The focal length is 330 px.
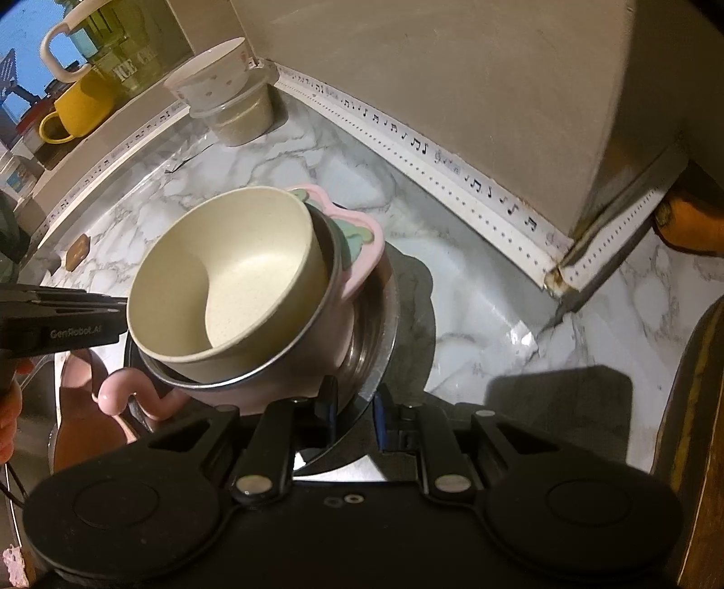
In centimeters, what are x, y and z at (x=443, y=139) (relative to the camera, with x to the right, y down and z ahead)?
(5.4, -10.1, 17.9)

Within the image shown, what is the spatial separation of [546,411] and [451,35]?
204 mm

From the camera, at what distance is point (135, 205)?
15.24 inches

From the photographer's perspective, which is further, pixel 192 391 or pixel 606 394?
pixel 606 394

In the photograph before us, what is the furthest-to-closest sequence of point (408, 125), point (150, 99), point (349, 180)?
1. point (150, 99)
2. point (349, 180)
3. point (408, 125)

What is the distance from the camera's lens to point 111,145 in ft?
1.144

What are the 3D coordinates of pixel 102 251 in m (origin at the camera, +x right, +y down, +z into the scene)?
(-0.338, -0.076, 0.360)

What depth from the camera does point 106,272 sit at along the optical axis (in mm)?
336

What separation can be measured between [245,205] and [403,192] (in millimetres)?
127

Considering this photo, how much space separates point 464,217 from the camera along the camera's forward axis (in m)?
0.179

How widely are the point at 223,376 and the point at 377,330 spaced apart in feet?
0.211

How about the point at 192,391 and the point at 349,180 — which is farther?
the point at 349,180

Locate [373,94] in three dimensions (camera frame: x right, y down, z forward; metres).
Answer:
(0.015, -0.157, 0.212)

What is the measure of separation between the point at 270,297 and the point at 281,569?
13.7 centimetres

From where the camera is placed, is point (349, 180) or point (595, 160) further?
point (349, 180)

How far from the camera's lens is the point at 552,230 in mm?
143

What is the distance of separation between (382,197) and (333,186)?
0.052m

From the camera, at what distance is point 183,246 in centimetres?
16.7

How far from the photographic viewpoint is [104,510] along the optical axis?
3.8cm

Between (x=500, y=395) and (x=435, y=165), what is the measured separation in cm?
14.8

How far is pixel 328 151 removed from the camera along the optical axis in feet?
1.046

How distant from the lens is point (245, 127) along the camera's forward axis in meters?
0.356

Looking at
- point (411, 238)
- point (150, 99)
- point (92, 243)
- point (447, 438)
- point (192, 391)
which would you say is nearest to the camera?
point (447, 438)
